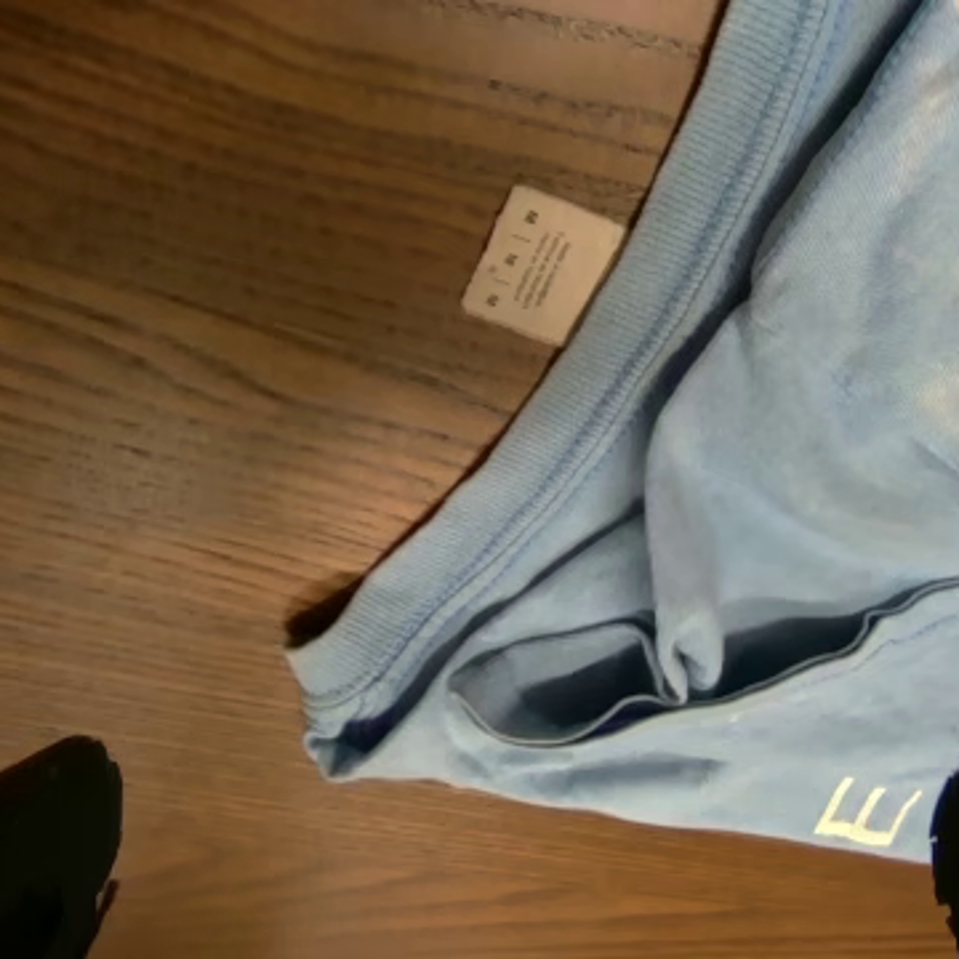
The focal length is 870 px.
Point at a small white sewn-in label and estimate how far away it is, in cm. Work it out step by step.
Pixel: (550, 251)
Edges: (516, 328), (570, 203)
Span in the image = sqrt((570 - 516)^2 + (328 - 203)^2) = 136 px
True span: about 2.6 cm
Depth = focal length * true span / span in the image = 870 * 2.6 / 136 = 16.6 cm
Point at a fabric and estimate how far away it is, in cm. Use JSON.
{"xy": [917, 507], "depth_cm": 19.5}
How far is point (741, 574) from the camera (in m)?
0.201
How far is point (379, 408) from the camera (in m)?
0.176
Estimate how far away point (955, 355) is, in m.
0.177
